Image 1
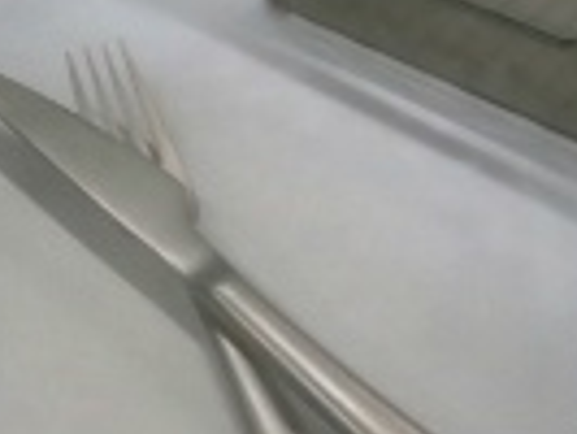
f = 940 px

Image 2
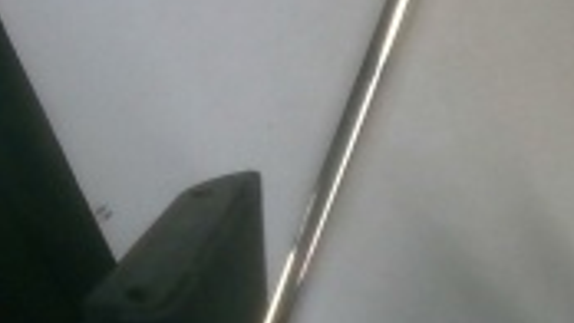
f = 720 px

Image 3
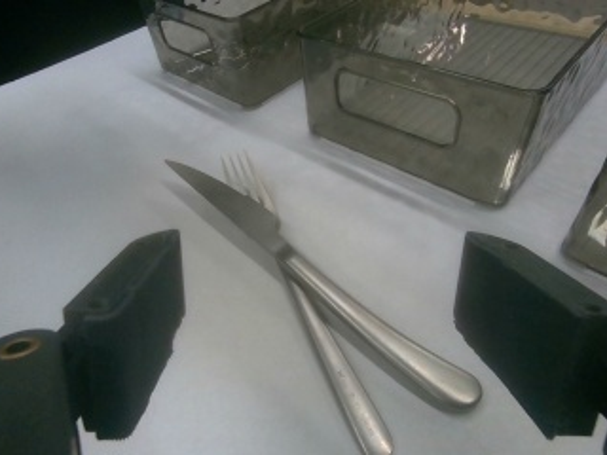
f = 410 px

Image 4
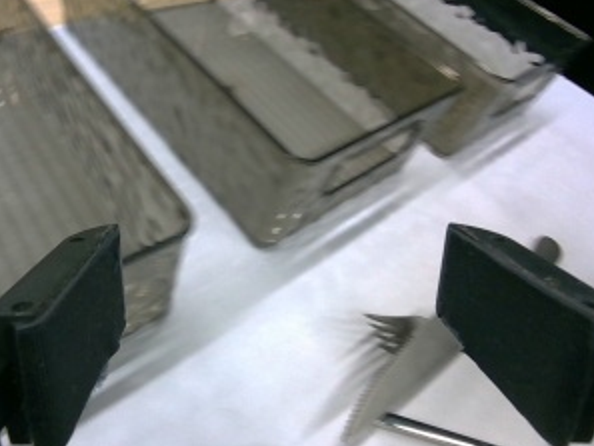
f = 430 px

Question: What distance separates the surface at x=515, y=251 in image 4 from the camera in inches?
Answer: About 3.4 inches.

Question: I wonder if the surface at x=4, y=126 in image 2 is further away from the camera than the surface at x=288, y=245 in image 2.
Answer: Yes.

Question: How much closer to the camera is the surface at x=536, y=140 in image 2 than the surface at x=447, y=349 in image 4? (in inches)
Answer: 4.1 inches.

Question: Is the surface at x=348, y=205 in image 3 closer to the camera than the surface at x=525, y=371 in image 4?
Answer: No.

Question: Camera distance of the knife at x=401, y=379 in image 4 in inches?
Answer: About 8.5 inches.

